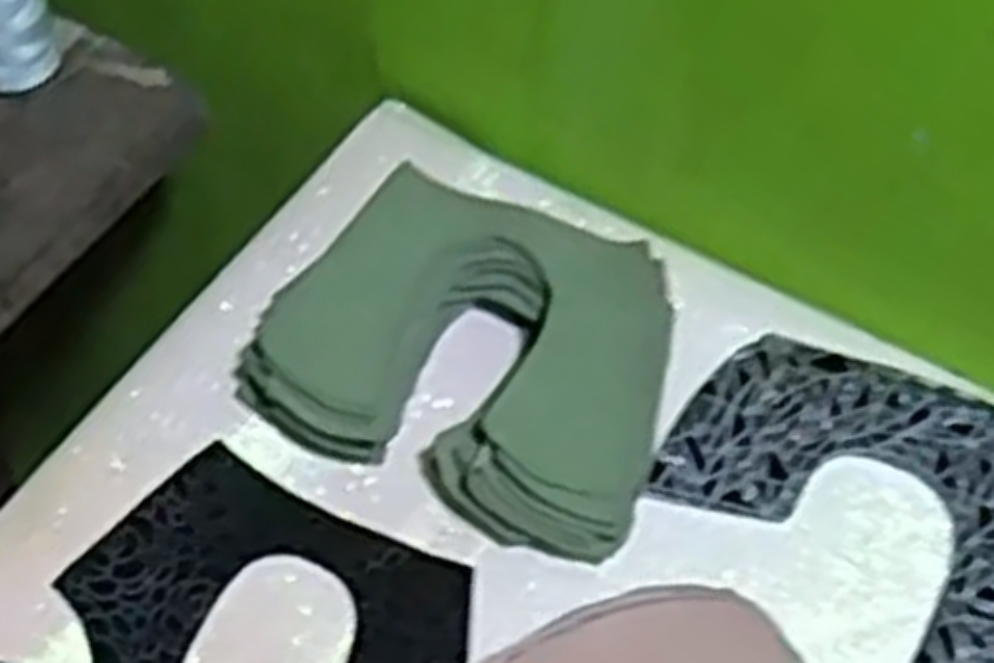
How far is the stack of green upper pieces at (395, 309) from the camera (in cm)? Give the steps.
Endpoints: (260, 317), (654, 451)
Physical size ≈ 17.5 cm
Size in the image = √((654 - 260)² + (451 - 317)²) = 416 px
Focal length ≈ 1480 px
Distance from the camera = focal length · physical size / size in the image = 1480 · 17.5 / 416 = 62.3 cm
